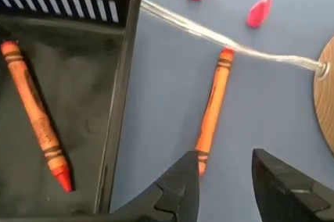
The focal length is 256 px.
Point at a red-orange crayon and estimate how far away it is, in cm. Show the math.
Location: (33, 115)
Edges: (7, 41), (68, 191)
Span in pixels = √((68 - 7)² + (191 - 41)²) = 162 px
Actual span ≈ 9.5 cm
Depth = focal length × actual span / span in pixels = 256 × 9.5 / 162 = 15.0 cm
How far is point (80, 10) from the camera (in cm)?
15.0
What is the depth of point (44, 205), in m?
0.14
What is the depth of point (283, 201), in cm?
7.4
